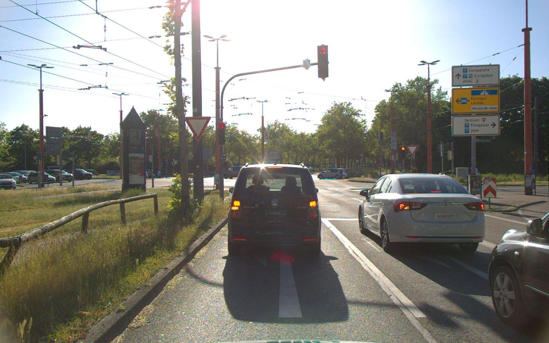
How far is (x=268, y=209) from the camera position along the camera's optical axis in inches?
317

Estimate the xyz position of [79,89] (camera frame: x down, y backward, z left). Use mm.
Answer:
(-3612, -22194, 9569)

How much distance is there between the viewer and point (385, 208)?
9.08m

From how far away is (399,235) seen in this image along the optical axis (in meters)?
8.41

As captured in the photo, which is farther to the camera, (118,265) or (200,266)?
(200,266)

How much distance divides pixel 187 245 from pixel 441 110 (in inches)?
2773

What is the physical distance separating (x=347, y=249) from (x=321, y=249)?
844 millimetres

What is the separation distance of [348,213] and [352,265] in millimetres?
9326

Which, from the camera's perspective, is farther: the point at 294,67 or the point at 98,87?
the point at 98,87

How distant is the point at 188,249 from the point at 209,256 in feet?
1.26

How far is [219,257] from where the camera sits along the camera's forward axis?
814 cm

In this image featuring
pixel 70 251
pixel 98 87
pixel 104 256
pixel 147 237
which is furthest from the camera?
pixel 98 87

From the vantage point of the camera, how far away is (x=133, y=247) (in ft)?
24.1

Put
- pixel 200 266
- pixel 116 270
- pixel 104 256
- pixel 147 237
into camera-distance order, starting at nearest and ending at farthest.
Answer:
pixel 116 270
pixel 104 256
pixel 200 266
pixel 147 237

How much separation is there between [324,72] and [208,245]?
959 centimetres

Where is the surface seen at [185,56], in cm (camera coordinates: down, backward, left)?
(-285, -1232, 250)

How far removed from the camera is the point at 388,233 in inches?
354

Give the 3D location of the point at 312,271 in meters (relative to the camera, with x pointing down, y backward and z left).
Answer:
(1.52, -7.21, -0.52)

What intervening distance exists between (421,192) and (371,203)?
7.05 ft

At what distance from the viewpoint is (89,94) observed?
23.9 meters

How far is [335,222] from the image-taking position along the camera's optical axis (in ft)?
45.3

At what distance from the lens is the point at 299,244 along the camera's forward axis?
8.28m
